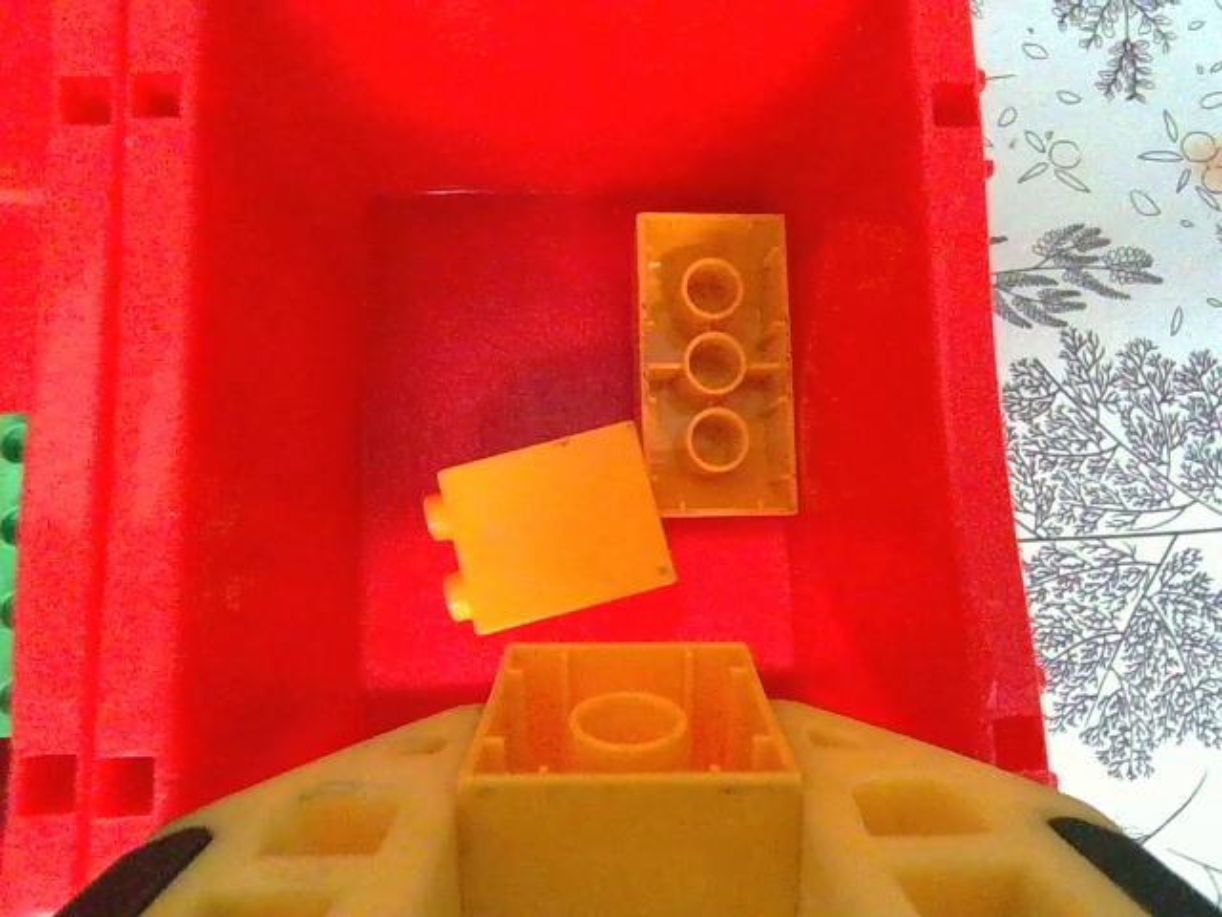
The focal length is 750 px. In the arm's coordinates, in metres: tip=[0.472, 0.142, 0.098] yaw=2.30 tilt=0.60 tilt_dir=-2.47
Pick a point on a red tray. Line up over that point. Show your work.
Red tray: at (329, 272)
Where the gripper would land: (626, 742)
Error right in the picture ≈ -0.056 m
Error up in the picture ≈ 0.081 m
Picture right, in the arm's axes = (cos(yaw), sin(yaw)) = (cos(2.30), sin(2.30)) = (-0.666, 0.746)
Picture up, in the arm's axes = (-sin(yaw), cos(yaw)) = (-0.746, -0.666)
Move = error right × picture right + error up × picture up = -0.056 × (-0.666, 0.746) + 0.081 × (-0.746, -0.666) = (-0.023, -0.096) m
Target = tip + move = (0.472, 0.142) + (-0.023, -0.096) = (0.449, 0.046) m
Length of the move = √((-0.023)² + (-0.096)²) = 0.099 m
Lined up already (within 0.02 m)? 0.099 ≥ 0.02, so no
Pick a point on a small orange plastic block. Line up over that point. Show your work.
Small orange plastic block: at (715, 367)
Where the gripper would land: (626, 742)
Error right in the picture ≈ 0.022 m
Error up in the picture ≈ 0.064 m
Picture right, in the arm's axes = (cos(yaw), sin(yaw)) = (cos(2.30), sin(2.30)) = (-0.666, 0.746)
Picture up, in the arm's axes = (-sin(yaw), cos(yaw)) = (-0.746, -0.666)
Move = error right × picture right + error up × picture up = 0.022 × (-0.666, 0.746) + 0.064 × (-0.746, -0.666) = (-0.062, -0.026) m
Target = tip + move = (0.472, 0.142) + (-0.062, -0.026) = (0.410, 0.116) m
Length of the move = √((-0.062)² + (-0.026)²) = 0.067 m
Lined up already (within 0.02 m)? 0.067 ≥ 0.02, so no
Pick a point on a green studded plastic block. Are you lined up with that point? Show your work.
Green studded plastic block: at (10, 421)
Where the gripper would land: (626, 742)
Error right in the picture ≈ -0.121 m
Error up in the picture ≈ 0.053 m
Picture right, in the arm's axes = (cos(yaw), sin(yaw)) = (cos(2.30), sin(2.30)) = (-0.666, 0.746)
Picture up, in the arm's axes = (-sin(yaw), cos(yaw)) = (-0.746, -0.666)
Move = error right × picture right + error up × picture up = -0.121 × (-0.666, 0.746) + 0.053 × (-0.746, -0.666) = (0.041, -0.126) m
Target = tip + move = (0.472, 0.142) + (0.041, -0.126) = (0.513, 0.016) m
Length of the move = √(0.041² + (-0.126)²) = 0.133 m
Lined up (within 0.02 m)? 0.133 ≥ 0.02, so no
